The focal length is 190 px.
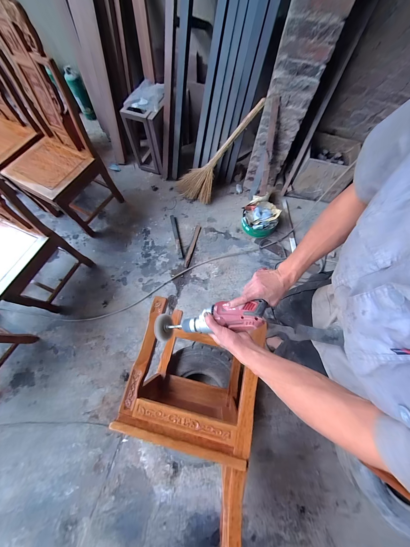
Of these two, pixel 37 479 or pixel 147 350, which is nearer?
pixel 147 350

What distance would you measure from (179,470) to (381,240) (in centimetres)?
132.3

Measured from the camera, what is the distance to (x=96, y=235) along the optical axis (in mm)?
1425

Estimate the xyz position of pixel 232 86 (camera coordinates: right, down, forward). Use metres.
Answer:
(0.166, -1.125, 1.142)

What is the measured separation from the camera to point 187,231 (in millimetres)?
1464

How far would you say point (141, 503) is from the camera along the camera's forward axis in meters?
0.918

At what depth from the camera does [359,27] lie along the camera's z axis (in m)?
0.885

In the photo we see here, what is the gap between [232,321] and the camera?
478mm

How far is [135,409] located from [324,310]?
24.51 inches

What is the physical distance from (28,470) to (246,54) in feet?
8.103

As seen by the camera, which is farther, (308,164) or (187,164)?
(187,164)

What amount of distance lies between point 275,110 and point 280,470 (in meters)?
1.915

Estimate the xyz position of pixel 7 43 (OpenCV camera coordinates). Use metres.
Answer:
(-0.870, -1.011, 0.834)

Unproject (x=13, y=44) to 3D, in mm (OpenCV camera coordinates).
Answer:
(-831, -991, 820)

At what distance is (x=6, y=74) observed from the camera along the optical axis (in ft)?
3.225

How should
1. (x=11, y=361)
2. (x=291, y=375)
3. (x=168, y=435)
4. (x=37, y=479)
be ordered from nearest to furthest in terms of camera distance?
(x=291, y=375)
(x=168, y=435)
(x=37, y=479)
(x=11, y=361)

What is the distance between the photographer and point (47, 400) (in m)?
1.063

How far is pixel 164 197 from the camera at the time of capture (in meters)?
1.568

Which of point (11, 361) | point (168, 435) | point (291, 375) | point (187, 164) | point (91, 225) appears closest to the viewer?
point (291, 375)

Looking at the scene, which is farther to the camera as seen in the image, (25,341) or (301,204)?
(301,204)

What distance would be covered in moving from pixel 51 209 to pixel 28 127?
1.664 ft

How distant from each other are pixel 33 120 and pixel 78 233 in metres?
0.699

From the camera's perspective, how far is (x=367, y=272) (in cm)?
26.2
